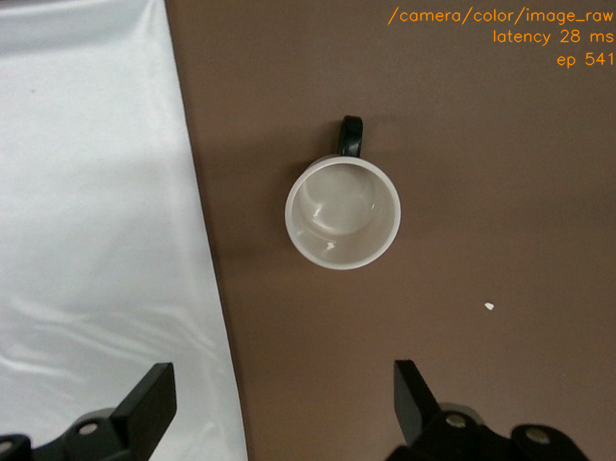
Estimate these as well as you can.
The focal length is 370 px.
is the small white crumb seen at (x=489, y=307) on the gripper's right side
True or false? True
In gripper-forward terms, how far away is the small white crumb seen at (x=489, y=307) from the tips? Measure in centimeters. 25.0 cm
